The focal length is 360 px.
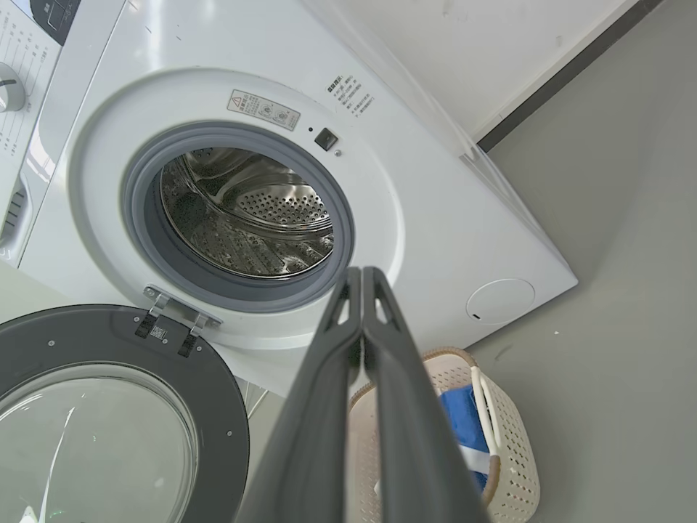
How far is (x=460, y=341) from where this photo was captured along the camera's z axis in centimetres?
66.7

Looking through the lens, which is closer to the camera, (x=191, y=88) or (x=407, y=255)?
(x=191, y=88)

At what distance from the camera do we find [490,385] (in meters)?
0.482

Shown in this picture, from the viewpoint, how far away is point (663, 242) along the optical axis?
531 mm

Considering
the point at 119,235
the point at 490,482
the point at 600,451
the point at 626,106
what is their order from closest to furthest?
the point at 490,482 < the point at 600,451 < the point at 119,235 < the point at 626,106

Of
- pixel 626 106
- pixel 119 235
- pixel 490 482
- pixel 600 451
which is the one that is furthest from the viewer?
pixel 626 106

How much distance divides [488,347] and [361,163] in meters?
0.443

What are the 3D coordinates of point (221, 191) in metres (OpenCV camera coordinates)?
(-0.327, -0.181, 0.928)

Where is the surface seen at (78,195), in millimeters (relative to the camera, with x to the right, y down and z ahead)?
(-383, -93, 506)

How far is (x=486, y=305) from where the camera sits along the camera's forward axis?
0.605 meters

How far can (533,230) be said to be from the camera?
52.3 centimetres

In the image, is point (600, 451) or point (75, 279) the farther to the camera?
point (75, 279)

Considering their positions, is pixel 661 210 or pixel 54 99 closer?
pixel 54 99

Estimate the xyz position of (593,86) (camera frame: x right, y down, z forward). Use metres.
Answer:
(0.595, -0.427, 0.840)

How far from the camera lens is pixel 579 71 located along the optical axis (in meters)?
0.894

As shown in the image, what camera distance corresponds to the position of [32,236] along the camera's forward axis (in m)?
0.540

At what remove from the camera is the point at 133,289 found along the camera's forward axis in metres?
0.624

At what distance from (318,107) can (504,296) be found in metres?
0.416

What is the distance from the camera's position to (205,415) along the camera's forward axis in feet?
1.943

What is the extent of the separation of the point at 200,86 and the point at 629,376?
26.14 inches

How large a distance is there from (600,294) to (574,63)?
66.2 cm

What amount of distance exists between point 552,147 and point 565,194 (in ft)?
0.566

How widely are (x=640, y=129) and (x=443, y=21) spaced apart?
19.63 inches
